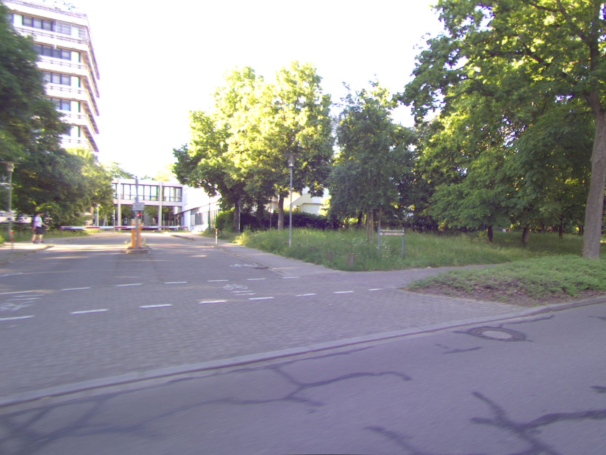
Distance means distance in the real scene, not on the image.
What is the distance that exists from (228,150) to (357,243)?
17917mm

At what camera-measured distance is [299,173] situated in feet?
79.6

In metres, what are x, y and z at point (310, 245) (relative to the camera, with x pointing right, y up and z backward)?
(0.32, -0.69, -14.69)

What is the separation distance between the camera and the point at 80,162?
34.4 meters

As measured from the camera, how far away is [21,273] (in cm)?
994

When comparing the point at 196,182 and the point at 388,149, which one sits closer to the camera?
the point at 388,149

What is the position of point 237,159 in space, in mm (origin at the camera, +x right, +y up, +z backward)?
(-4229, 4263, -24653)

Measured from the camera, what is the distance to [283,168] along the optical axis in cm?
2401

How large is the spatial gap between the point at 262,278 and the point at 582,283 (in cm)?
810

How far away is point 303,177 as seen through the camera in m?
24.3

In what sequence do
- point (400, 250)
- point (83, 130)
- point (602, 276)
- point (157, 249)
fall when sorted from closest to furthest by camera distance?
point (602, 276)
point (400, 250)
point (157, 249)
point (83, 130)

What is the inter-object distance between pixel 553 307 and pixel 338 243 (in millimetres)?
7843

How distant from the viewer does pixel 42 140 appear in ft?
112

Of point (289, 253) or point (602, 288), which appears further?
point (289, 253)

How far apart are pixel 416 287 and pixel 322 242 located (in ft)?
23.3

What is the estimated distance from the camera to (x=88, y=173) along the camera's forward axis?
39.0 m

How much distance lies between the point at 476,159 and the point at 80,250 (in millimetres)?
19650

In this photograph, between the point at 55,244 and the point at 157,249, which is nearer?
the point at 157,249

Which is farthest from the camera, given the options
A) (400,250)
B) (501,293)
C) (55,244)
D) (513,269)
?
(55,244)

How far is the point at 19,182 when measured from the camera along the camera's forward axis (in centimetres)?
3647

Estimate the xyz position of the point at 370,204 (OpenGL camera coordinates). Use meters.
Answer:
(2.83, 0.92, -15.41)

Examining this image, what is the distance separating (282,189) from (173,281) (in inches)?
614

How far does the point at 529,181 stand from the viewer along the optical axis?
16.9 m
